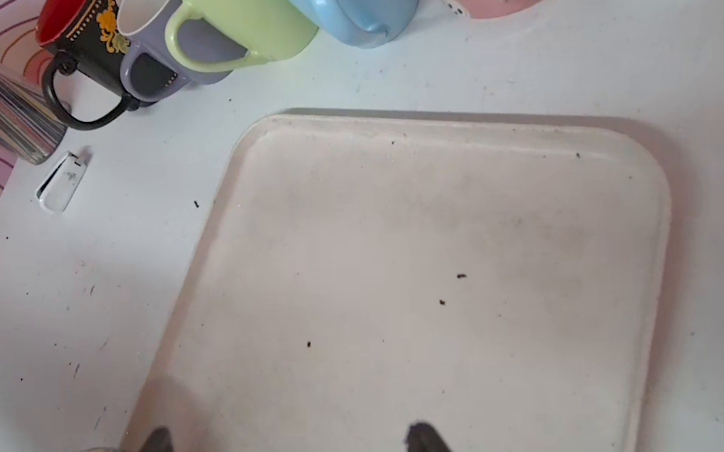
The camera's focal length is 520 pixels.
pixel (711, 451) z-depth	21.1 cm
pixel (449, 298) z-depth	27.1 cm
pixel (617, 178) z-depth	24.9 cm
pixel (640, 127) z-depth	25.4 cm
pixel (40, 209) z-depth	54.4 cm
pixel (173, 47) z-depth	33.5 cm
